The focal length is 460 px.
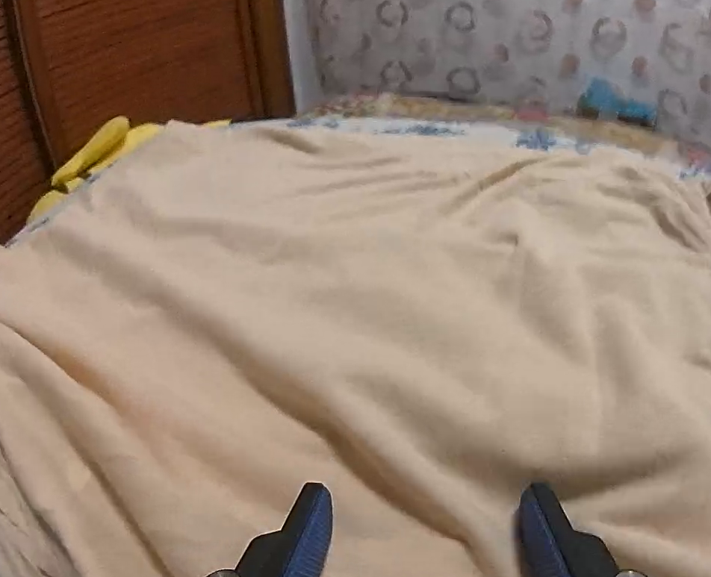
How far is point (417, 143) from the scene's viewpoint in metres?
0.341

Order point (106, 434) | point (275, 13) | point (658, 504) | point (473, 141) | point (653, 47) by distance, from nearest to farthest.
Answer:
point (658, 504), point (106, 434), point (473, 141), point (653, 47), point (275, 13)

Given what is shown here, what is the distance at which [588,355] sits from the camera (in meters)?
0.141

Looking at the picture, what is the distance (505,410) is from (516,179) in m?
0.155

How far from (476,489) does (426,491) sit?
0.56 inches

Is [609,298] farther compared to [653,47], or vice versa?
[653,47]

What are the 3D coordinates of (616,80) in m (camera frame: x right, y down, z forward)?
(1.051, -0.957, 1.604)

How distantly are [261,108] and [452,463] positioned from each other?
1460 mm

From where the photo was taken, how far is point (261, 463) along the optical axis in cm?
13.1

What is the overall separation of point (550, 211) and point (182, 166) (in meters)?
0.304

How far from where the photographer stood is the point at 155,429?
0.150 metres

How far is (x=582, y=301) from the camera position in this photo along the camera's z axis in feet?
0.522

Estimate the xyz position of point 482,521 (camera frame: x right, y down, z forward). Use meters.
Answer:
(0.033, 0.061, 0.107)

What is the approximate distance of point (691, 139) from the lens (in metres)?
1.519

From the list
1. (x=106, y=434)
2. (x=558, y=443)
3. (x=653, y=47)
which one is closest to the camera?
(x=558, y=443)

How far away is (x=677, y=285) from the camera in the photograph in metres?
0.159

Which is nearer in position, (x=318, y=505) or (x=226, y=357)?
(x=318, y=505)

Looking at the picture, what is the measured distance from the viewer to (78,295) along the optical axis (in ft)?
0.790

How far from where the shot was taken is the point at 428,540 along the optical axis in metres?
0.106

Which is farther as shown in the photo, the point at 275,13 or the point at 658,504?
the point at 275,13

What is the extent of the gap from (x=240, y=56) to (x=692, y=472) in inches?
57.31

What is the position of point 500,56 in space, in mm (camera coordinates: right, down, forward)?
(589, -1064, 1797)

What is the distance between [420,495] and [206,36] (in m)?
1.331
